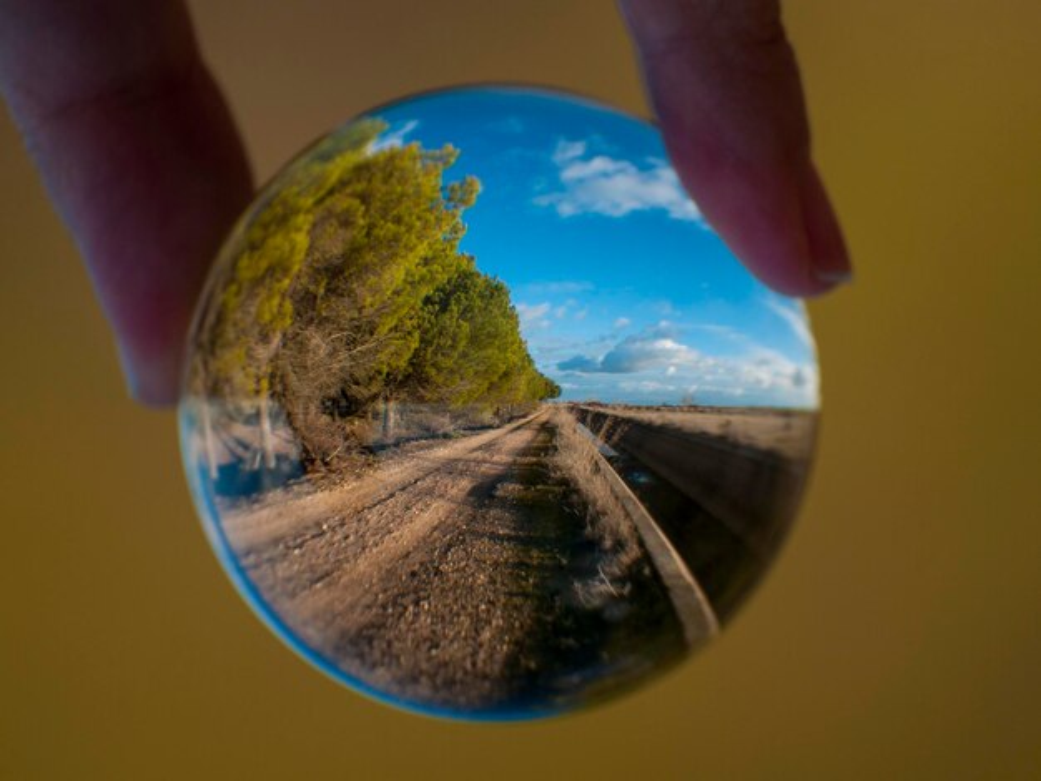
**Question:** quick q: the glass sphere @ <494, 407> under 96 millimetres from the cam?
A. Yes
B. No
**Answer:** B

**Question:** How far off is pixel <499, 602> from the glass sphere @ <494, 407>?
**Answer:** 19 millimetres

**Question:** depth of pixel <356, 142>
A. 132 millimetres
B. 216 millimetres
**Answer:** A

**Question:** Could you work out the distance between pixel <356, 142> and pixel <464, 540>?
A. 41 millimetres
B. 73 millimetres
C. 23 millimetres
D. 128 millimetres
**Answer:** A

**Question:** Guess how far pixel <503, 640> is from the lens.
A. 299 millimetres
B. 456 millimetres
C. 196 millimetres
D. 129 millimetres
**Answer:** D

**Question:** the depth at pixel <499, 602>?
A. 23 millimetres
B. 40 millimetres
C. 128 millimetres
D. 72 millimetres
**Answer:** C

